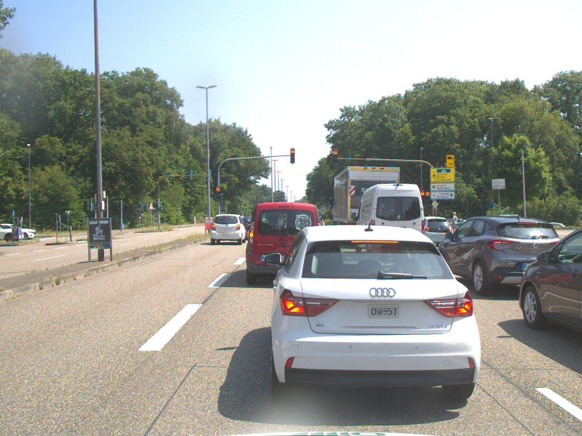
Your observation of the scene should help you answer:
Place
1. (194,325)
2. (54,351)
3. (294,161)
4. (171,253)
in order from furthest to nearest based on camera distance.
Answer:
(294,161)
(171,253)
(194,325)
(54,351)

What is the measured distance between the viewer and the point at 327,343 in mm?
4365

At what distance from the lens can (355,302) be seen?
4474 millimetres

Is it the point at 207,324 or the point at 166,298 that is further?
the point at 166,298

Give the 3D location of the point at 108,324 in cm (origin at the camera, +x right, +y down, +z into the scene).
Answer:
(-255, 142, 830)

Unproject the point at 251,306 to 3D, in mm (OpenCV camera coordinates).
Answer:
(-666, 1417, 9943)

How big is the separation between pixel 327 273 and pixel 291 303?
0.36 m

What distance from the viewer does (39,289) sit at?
11587 millimetres

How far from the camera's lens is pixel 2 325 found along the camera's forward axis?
325 inches

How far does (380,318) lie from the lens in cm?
441

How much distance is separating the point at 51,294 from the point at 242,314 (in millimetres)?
4197

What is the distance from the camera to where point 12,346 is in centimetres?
686

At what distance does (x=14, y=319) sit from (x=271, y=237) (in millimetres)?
5486

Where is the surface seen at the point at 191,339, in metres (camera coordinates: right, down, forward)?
(-1.23, 1.43, 7.31)

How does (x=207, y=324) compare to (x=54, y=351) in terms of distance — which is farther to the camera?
(x=207, y=324)

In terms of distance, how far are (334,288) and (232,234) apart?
25945 mm

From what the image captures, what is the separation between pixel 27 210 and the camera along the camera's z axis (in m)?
73.4

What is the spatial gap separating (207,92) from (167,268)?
1089 inches

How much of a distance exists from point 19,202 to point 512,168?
194ft

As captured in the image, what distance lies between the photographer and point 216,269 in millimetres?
16587

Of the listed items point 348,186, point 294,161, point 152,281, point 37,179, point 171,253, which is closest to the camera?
point 152,281

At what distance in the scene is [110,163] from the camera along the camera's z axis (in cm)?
7949

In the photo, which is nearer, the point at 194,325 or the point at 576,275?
the point at 576,275
